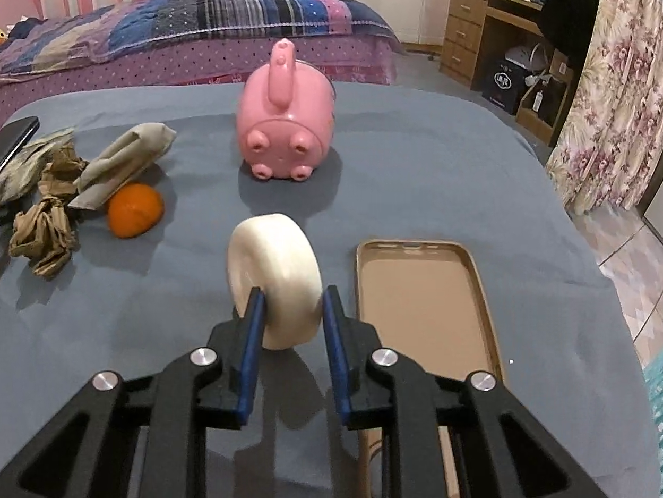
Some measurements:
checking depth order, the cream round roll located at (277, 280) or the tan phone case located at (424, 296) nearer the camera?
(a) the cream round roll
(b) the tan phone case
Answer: (a) the cream round roll
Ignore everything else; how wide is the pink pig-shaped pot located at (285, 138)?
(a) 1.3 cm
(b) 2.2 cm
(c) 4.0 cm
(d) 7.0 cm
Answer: (d) 7.0 cm
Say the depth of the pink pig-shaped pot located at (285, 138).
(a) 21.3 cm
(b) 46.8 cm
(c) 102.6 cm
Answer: (a) 21.3 cm
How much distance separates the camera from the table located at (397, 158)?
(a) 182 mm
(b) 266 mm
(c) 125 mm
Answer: (b) 266 mm
